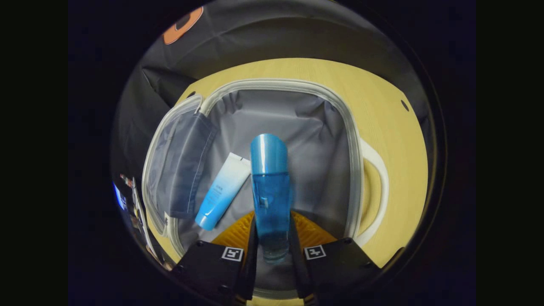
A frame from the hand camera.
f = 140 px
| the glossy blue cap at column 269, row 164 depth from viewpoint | 10.8 cm |
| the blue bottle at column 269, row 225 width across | 3.1 cm |
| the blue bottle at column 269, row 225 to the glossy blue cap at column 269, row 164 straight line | 6.1 cm |
